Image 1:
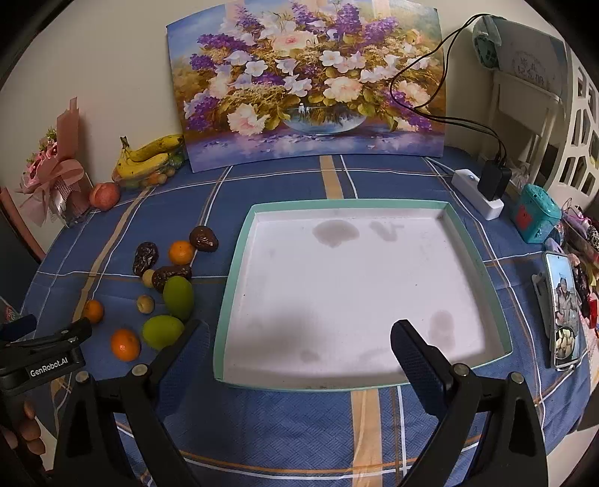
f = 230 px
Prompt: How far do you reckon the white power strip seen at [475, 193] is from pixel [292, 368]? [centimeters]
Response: I get 40.1 centimeters.

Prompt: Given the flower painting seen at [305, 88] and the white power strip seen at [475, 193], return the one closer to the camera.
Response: It's the white power strip.

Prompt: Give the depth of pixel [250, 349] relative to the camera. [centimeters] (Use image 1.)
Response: Somewhere near 21.1 centimeters.

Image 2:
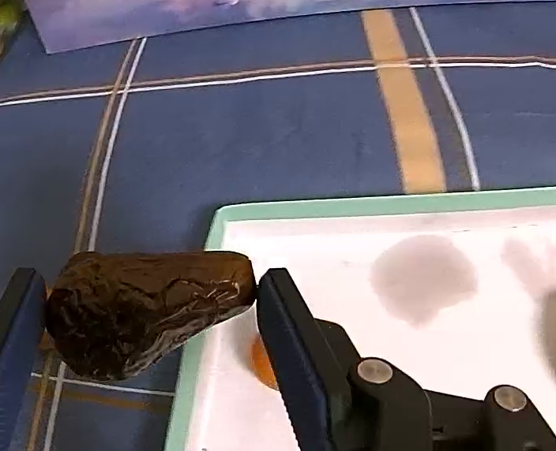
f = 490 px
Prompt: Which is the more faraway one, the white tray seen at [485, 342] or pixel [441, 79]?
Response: I think pixel [441, 79].

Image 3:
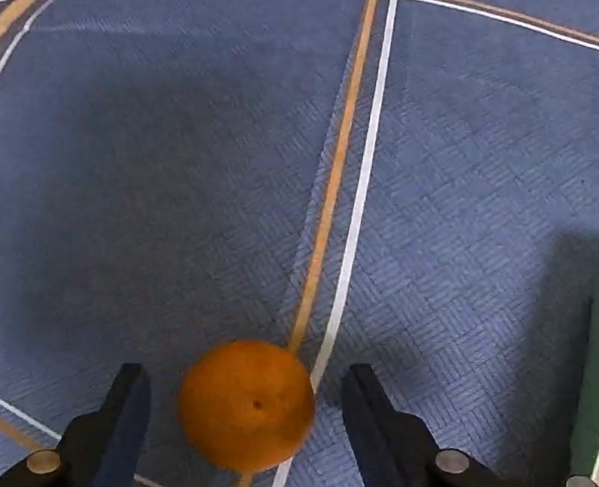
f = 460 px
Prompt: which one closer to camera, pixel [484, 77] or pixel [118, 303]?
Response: The closer one is pixel [118, 303].

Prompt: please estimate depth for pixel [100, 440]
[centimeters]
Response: The camera is 7.9 centimeters from pixel [100, 440].

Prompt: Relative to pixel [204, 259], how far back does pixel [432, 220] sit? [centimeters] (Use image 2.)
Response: About 13.8 centimeters.

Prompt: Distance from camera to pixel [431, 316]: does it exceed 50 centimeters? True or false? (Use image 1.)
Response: false

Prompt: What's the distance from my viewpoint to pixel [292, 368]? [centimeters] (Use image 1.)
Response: About 19.7 centimeters from the camera.

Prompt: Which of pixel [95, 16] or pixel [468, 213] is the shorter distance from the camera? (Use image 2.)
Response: Should be pixel [468, 213].

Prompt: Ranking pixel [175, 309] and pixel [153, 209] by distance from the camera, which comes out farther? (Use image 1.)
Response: Pixel [153, 209] is the more distant one.

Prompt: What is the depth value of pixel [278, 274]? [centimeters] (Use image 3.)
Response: Close to 14.3 centimeters.

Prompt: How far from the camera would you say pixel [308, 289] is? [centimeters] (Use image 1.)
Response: The camera is 24.9 centimeters from pixel [308, 289].

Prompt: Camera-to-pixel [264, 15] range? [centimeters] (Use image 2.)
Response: Close to 37.5 centimeters.

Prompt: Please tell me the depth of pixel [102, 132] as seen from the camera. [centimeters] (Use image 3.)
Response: 17.3 centimeters or so.

